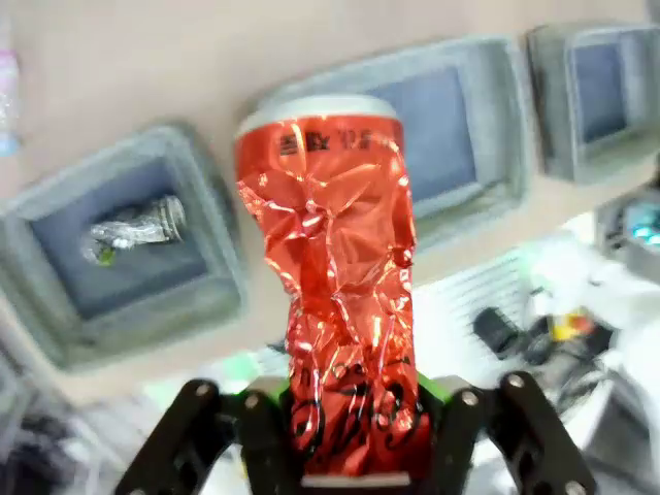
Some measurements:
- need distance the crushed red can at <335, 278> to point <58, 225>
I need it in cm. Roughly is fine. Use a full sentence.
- A straight line from the crushed red can at <335, 278> to point <58, 225> would be 43 centimetres long.
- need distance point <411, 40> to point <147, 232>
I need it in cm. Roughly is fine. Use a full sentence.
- A straight line from point <411, 40> to point <147, 232> would be 36 centimetres long.
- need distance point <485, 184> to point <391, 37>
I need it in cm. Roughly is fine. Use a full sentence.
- A straight line from point <485, 184> to point <391, 37> would be 23 centimetres long.
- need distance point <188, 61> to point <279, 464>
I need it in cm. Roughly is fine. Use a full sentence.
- A straight line from point <188, 61> to point <279, 464> would be 39 centimetres long.
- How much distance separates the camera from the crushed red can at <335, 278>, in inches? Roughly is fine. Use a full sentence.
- The camera sees the crushed red can at <335, 278> at a depth of 4 inches.
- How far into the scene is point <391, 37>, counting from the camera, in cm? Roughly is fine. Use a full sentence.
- The estimated depth of point <391, 37> from the camera is 38 centimetres.
